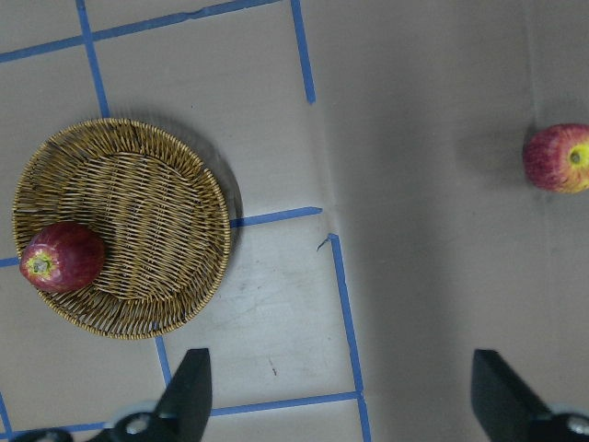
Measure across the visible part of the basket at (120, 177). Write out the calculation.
Real size ≈ 24.6 cm
Opposite edges: (121, 119), (121, 338)
Size in pixels = 338 - 119 = 219 px
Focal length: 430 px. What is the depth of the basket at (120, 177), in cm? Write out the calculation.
Depth = focal length × real size / size in pixels = 430 × 24.6 / 219 = 48.3 cm
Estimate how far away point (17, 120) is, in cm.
48.8
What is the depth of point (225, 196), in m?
0.49
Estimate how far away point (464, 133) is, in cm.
46.6
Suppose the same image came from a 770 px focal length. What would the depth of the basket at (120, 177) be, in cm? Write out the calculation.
Depth = focal length × real size / size in pixels = 770 × 24.6 / 219 = 86.5 cm
